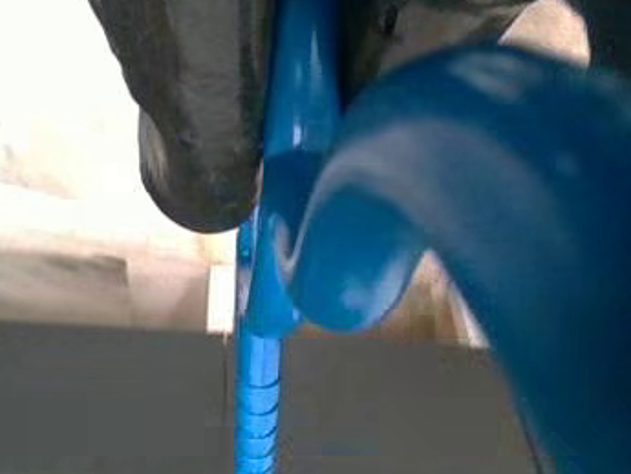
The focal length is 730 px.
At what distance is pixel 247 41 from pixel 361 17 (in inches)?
0.41

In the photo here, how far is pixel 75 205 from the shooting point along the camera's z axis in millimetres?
1069

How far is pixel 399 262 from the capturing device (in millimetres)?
70

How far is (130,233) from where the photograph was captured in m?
1.118

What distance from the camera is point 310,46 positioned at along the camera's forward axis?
67 mm

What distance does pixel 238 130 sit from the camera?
0.072 metres

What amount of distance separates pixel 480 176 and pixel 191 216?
47 mm

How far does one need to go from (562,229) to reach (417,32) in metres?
0.024

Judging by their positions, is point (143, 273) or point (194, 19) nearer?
point (194, 19)

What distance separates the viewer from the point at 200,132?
0.072 metres

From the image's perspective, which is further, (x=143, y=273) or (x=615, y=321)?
(x=143, y=273)

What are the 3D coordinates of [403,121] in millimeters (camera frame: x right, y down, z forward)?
(8, -10, 64)

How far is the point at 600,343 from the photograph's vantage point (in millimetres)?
51

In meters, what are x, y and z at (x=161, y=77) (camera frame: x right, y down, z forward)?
(-0.014, -0.015, 0.065)

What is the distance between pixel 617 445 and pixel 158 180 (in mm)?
59

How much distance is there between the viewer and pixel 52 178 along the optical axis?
3.375ft

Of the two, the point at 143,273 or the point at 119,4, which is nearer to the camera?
the point at 119,4

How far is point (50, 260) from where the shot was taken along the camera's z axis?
1149 millimetres

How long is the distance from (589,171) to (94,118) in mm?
977

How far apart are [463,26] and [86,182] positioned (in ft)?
3.396

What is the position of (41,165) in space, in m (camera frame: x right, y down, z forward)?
(-0.392, -0.103, 1.011)
